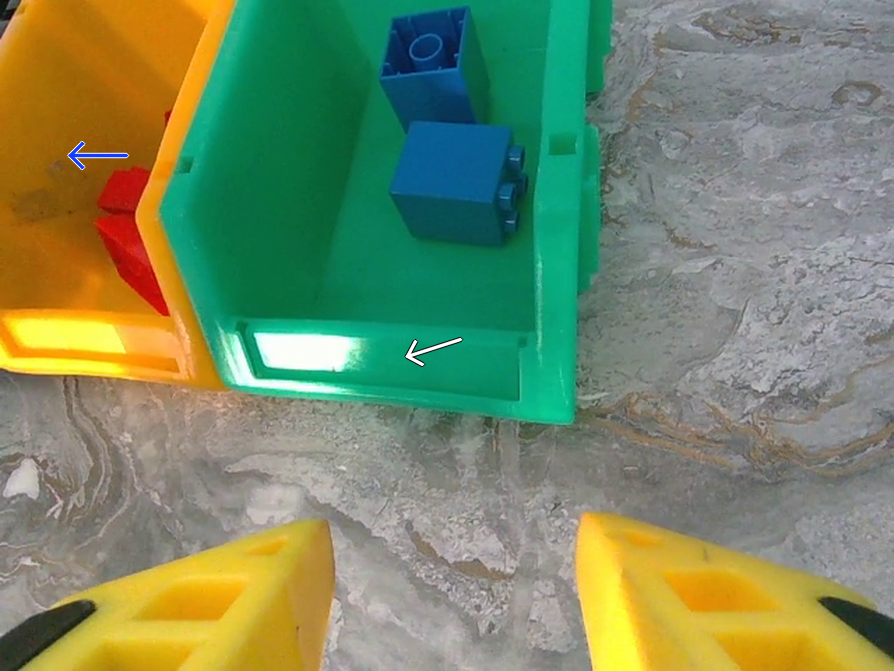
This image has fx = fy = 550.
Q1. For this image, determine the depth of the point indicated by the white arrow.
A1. ~6.4 inches.

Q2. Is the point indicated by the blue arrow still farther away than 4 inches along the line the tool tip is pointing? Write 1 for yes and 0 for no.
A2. 1

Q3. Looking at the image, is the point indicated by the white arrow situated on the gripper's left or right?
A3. Left.

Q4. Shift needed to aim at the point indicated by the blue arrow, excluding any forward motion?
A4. Left: 6.8 inches; up: 1.6 inches.

